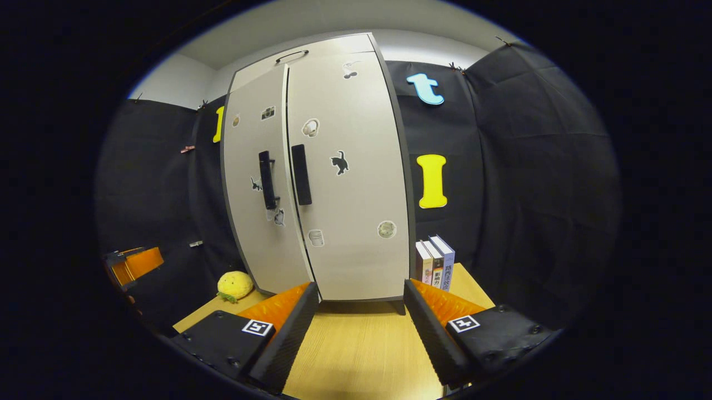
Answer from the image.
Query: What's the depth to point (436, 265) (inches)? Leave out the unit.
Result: 17.9
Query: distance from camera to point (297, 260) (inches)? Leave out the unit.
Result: 15.5
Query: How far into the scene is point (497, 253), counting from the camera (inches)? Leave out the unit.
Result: 28.1
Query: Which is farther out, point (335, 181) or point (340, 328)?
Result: point (340, 328)
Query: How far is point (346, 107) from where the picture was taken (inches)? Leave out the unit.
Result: 13.1
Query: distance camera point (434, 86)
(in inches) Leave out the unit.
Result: 29.1
